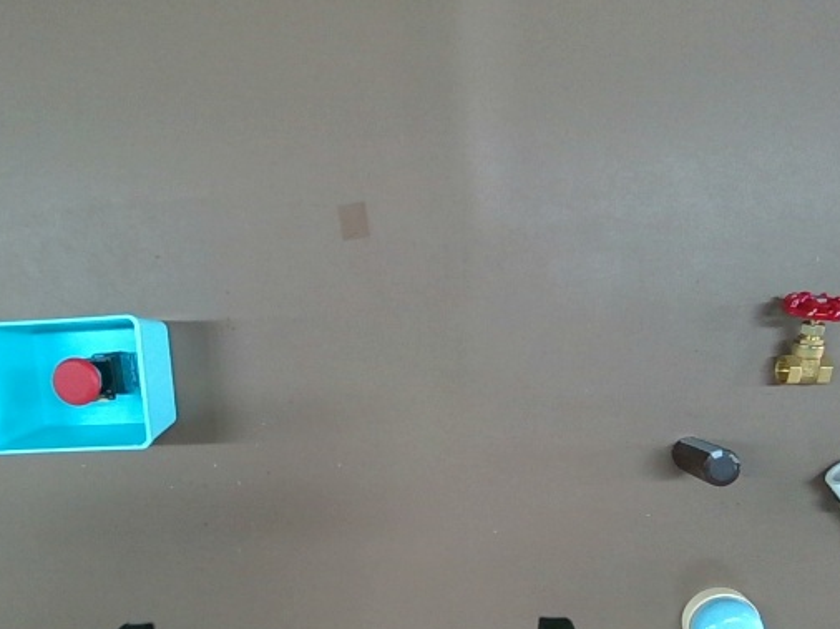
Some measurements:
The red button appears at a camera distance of 50.4 cm.
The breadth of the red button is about 3.8 cm.
